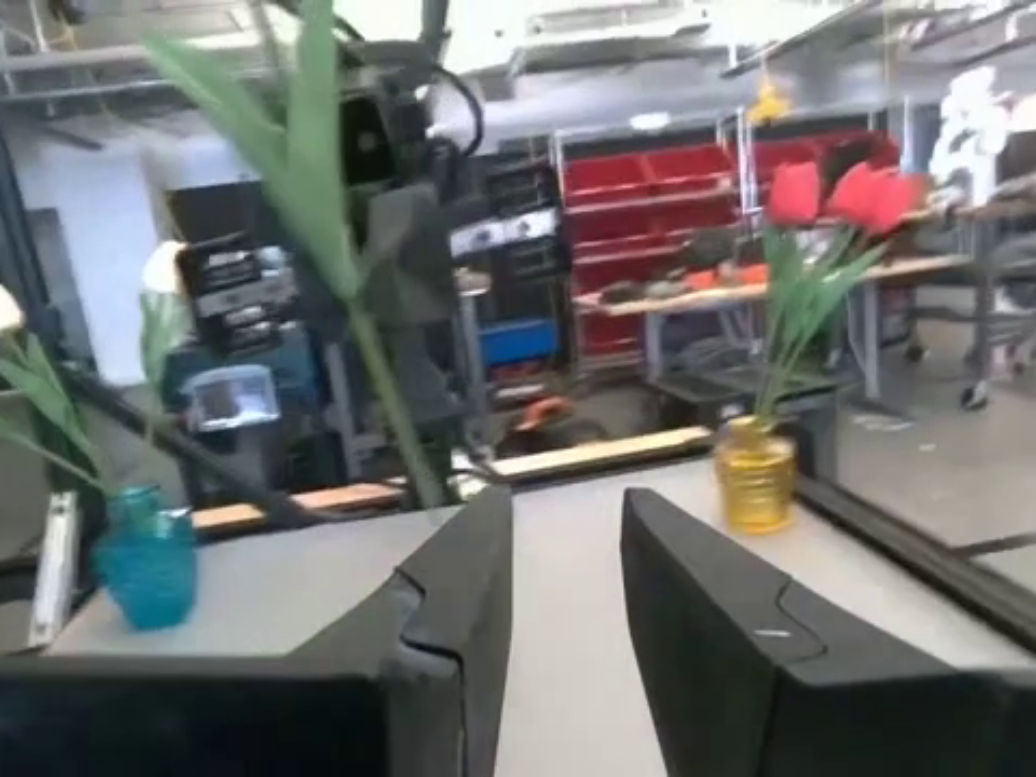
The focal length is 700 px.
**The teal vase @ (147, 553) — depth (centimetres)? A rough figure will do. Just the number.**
60

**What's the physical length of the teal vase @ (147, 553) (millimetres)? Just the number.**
129

